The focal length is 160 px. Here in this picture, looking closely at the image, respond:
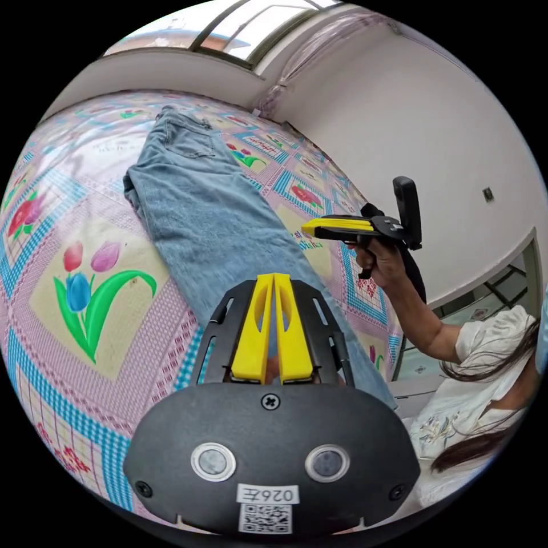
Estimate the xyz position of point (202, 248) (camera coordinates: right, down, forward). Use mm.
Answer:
(-102, -43, 207)

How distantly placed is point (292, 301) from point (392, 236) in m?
0.19

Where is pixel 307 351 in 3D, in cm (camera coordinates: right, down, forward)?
(1.5, 3.4, 7.1)

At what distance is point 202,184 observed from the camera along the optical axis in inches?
9.79

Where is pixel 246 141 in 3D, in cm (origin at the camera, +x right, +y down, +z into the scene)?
(-12.0, -55.4, 50.1)

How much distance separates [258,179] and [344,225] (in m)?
0.30

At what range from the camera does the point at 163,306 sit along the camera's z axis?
157 millimetres

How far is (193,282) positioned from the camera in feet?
0.60

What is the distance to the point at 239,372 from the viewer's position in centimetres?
6.2

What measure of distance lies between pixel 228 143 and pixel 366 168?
1.16 m

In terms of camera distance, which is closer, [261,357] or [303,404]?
[303,404]

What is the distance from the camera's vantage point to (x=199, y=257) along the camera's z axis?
0.20 m

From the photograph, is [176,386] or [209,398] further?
[176,386]

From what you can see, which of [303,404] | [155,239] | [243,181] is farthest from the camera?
[243,181]

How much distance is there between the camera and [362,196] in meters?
1.12

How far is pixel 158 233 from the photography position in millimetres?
181

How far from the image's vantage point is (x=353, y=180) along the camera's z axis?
1.12 m

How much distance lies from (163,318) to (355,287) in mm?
437

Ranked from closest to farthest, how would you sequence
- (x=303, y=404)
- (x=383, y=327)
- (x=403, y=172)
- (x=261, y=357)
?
(x=303, y=404), (x=261, y=357), (x=383, y=327), (x=403, y=172)

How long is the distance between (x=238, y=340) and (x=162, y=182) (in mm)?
295

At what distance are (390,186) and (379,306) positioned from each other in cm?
106.7

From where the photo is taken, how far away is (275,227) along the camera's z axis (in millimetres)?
295

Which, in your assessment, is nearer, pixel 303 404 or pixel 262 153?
pixel 303 404
